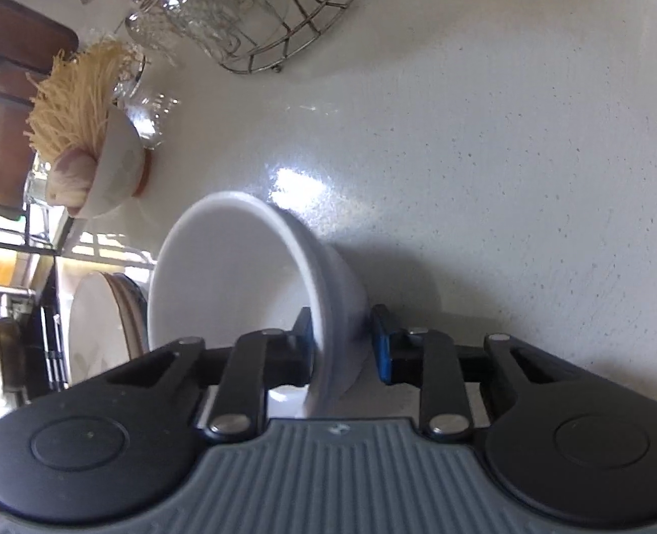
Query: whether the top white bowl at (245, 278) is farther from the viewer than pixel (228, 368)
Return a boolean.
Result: True
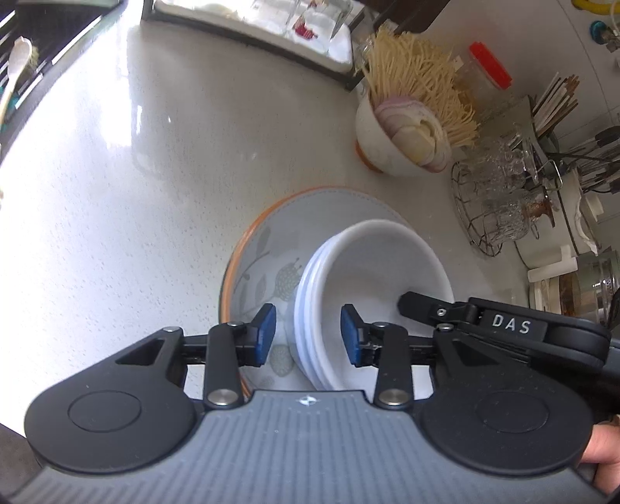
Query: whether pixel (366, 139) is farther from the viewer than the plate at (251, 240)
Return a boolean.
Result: True
